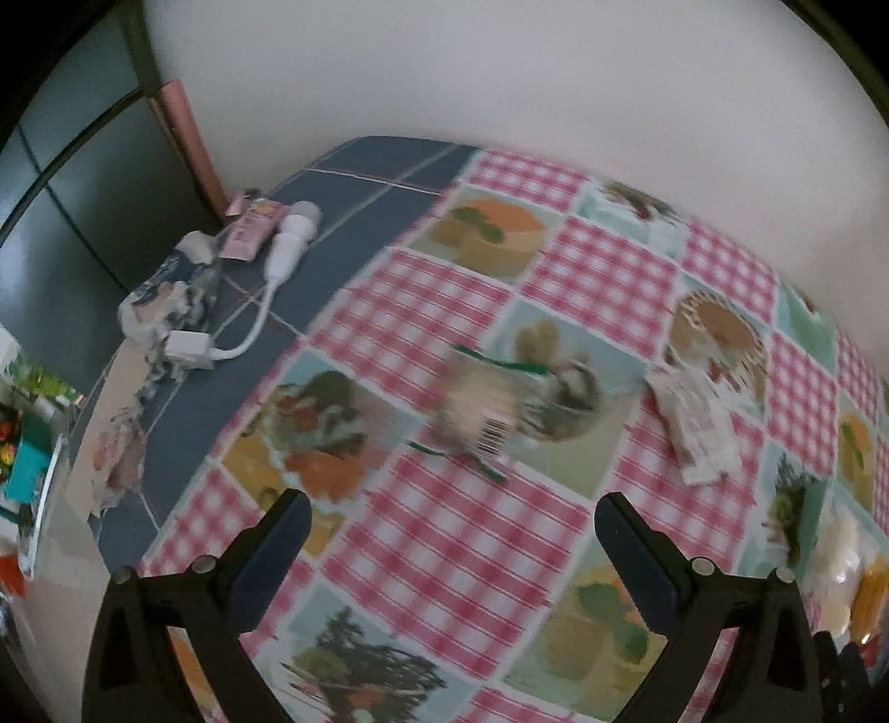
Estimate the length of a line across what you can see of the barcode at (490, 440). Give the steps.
Actual span ≈ 2.4 cm
Opposite edges: (485, 458), (498, 419)
Span in the image = √((498 − 485)² + (458 − 419)²) = 41 px
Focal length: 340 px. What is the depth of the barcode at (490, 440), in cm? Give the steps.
Distance from the camera = focal length × actual span ÷ span in the image = 340 × 2.4 ÷ 41 = 19.9 cm
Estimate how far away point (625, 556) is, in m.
0.080
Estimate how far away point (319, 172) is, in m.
0.425
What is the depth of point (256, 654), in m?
0.154
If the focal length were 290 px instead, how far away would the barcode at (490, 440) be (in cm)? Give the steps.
Distance from the camera = focal length × actual span ÷ span in the image = 290 × 2.4 ÷ 41 = 17.0 cm
